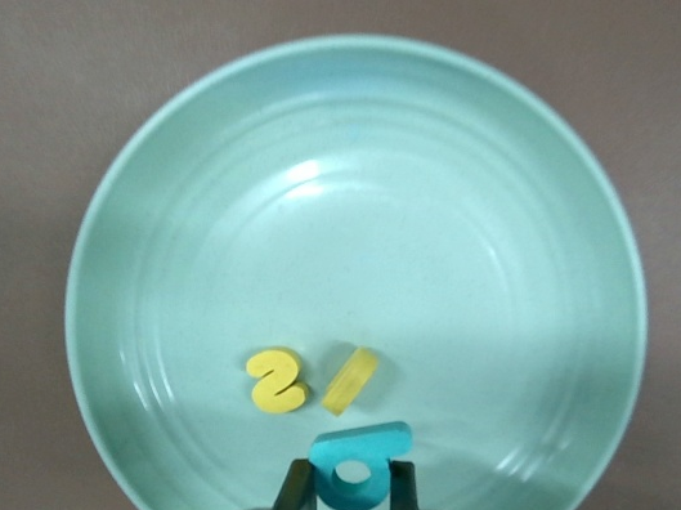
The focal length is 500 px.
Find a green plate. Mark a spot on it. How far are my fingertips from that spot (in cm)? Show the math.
Where the fingertips would meet: at (355, 492), depth ≈ 16.4 cm
Green plate: at (488, 231), depth ≈ 18.6 cm
Forward = object depth - fingertip depth = 18.6 - 16.4 = 2.2 cm
Right of the fingertips ≈ 4.8 cm
Down from the fingertips ≈ -9.0 cm
Distance = √(forward² + right² + down²) = √(2.2² + 4.8² + (-9.0)²) = 10.4 cm
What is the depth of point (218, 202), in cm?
18.0
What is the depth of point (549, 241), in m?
0.183
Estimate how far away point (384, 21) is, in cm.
18.0
